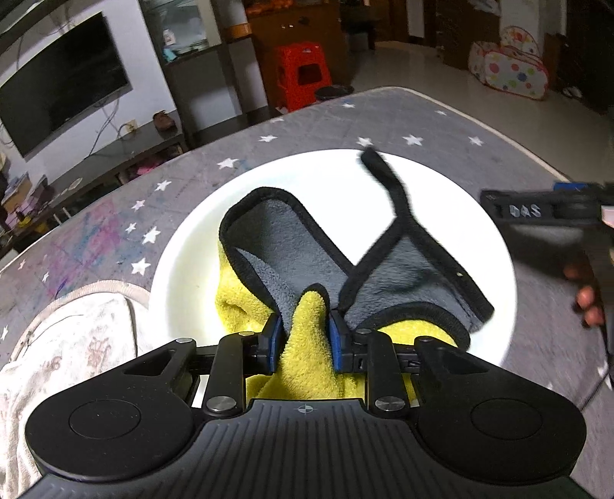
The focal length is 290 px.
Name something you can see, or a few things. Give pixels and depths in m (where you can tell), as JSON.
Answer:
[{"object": "grey star-patterned table cover", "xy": [269, 131], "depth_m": 0.350}, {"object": "white bowl", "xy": [345, 198], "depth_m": 0.221}, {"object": "stained white cloth", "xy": [65, 346]}]

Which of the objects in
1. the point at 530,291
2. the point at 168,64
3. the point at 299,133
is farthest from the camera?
the point at 168,64

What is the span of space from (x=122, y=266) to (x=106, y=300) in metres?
0.038

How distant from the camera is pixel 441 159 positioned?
262 mm

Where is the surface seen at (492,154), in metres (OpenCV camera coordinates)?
(0.211, -0.110, 0.259)

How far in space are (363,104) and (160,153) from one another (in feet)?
4.627

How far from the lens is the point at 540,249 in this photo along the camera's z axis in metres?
0.174

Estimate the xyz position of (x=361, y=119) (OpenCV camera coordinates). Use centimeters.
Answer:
(7.3, -17.2, 33.8)

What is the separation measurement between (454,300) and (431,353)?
56 mm

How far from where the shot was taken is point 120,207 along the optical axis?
0.300 metres

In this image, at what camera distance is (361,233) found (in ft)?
0.685

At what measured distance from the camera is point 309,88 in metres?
1.643

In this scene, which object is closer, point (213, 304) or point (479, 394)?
point (479, 394)

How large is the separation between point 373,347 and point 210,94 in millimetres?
2001

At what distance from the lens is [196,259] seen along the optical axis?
186mm

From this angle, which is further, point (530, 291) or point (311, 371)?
point (530, 291)

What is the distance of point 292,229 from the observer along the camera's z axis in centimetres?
17.4

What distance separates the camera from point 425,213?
187mm
